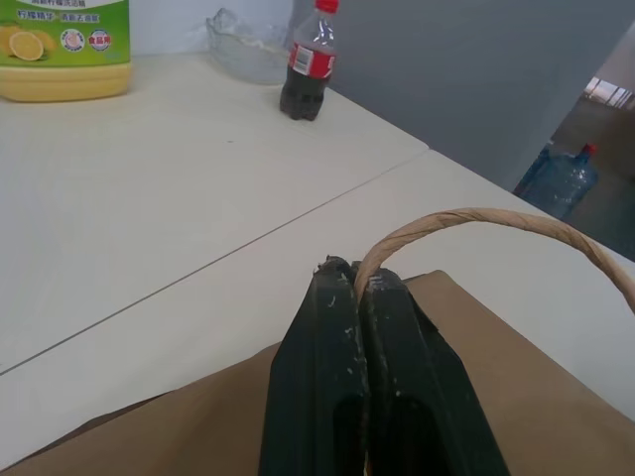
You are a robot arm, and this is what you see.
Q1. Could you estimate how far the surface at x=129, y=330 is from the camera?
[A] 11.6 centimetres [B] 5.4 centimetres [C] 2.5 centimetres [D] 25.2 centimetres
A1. D

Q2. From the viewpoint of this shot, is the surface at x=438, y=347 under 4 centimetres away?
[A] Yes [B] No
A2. B

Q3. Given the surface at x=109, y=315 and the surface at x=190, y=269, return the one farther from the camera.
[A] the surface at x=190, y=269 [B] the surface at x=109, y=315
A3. A

